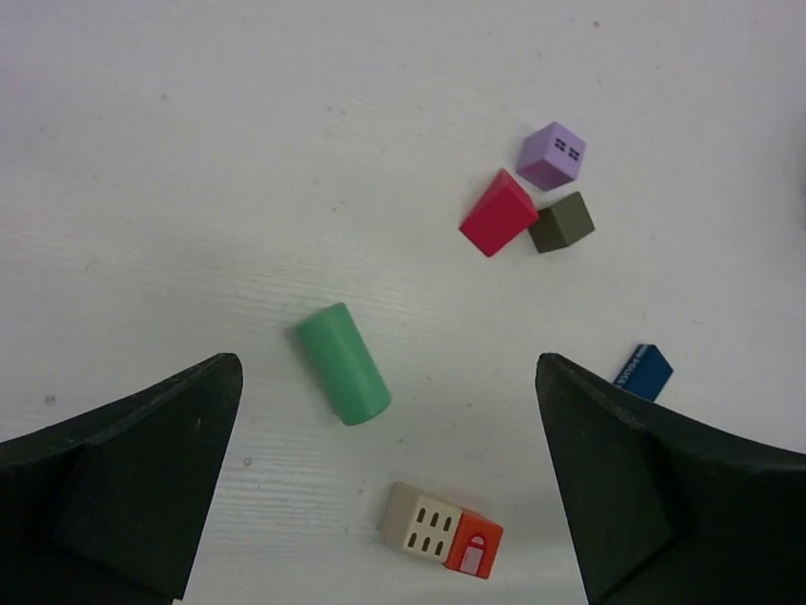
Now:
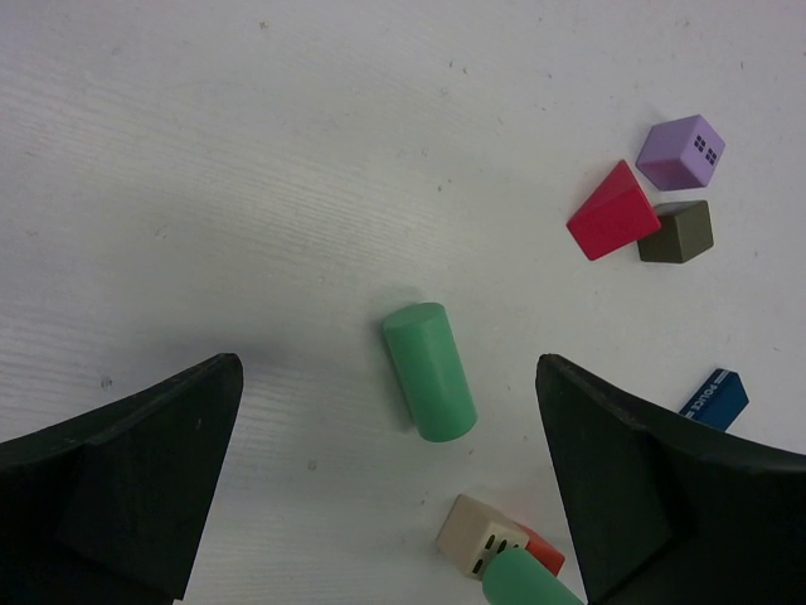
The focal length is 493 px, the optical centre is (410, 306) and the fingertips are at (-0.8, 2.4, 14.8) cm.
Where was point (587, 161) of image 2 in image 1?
[469, 173]
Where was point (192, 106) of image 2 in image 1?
[108, 165]
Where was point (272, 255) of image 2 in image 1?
[190, 278]
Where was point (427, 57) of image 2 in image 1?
[308, 106]
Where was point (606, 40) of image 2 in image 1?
[467, 76]
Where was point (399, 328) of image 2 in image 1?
[310, 329]
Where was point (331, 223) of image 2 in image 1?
[240, 247]
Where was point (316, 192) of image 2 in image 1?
[224, 223]
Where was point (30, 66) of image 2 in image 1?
out of view
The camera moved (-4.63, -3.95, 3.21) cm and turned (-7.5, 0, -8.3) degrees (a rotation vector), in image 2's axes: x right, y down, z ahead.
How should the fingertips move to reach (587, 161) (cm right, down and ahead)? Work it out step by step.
Match in image 1: (469, 173)
Lens distortion: small
Without the rotation = (469, 173) rotated by (7.5, 0, 8.3) degrees = (496, 112)
Shift in x = 496 - 587 = -91 px
Pixels from centre = 496 - 410 = 86 px
Depth = (focal length * move right - pixels from centre * move ahead) / shift = (493 * (-4.63) - 86 * 3.21) / (-91) = (-2282.59 - 276.06) / (-91) = -2558.65 / (-91) = 28.1 cm
Right of the camera = (x - centre x) * depth / focal length = (587 - 410) * 28.1 / 493 = 10.1 cm
Down from the camera = (y - centre y) * depth / focal length = (161 - 306) * 28.1 / 493 = -8.3 cm
Offset = (right, down, depth) - fingertips = (10.1, -8.3, 28.1) - (-0.8, 2.4, 14.8) = (10.9, -10.7, 13.3) cm
Would the fingertips close on that exact spot? no
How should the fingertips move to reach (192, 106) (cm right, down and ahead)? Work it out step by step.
Match in image 1: (108, 165)
Lens distortion: small
Without the rotation = (108, 165) rotated by (7.5, 0, 8.3) degrees = (121, 47)
Shift in x = 121 - 192 = -71 px
Pixels from centre = 121 - 410 = -289 px
Depth = (focal length * move right - pixels from centre * move ahead) / shift = (493 * (-4.63) - (-289) * 3.21) / (-71) = (-2282.59 - (-927.69)) / (-71) = -1354.9 / (-71) = 19.1 cm
Right of the camera = (x - centre x) * depth / focal length = (192 - 410) * 19.1 / 493 = -8.4 cm
Down from the camera = (y - centre y) * depth / focal length = (106 - 306) * 19.1 / 493 = -7.7 cm
Offset = (right, down, depth) - fingertips = (-8.4, -7.7, 19.1) - (-0.8, 2.4, 14.8) = (-7.6, -10.1, 4.3) cm
Would the fingertips close on that exact spot? no
